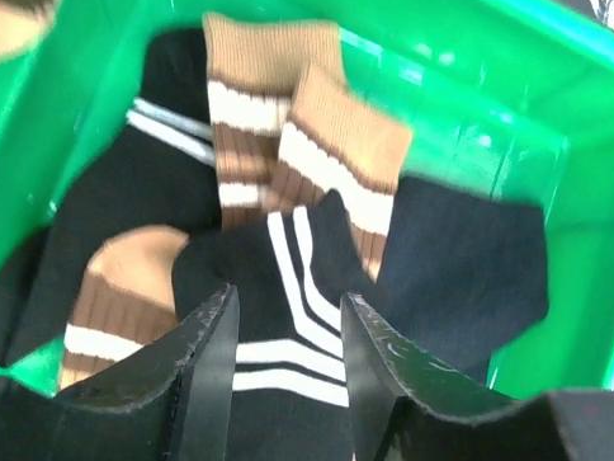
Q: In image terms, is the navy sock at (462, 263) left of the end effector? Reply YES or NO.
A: NO
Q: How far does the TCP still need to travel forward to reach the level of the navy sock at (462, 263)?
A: 0.055 m ahead.
